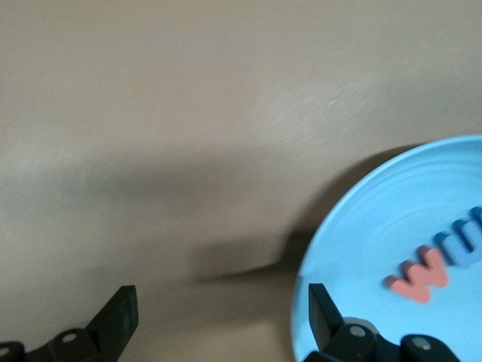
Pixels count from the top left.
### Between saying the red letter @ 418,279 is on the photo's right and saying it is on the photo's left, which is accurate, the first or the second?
the first

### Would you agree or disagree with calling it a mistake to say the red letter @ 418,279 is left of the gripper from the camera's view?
agree

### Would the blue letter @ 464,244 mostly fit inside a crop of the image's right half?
yes

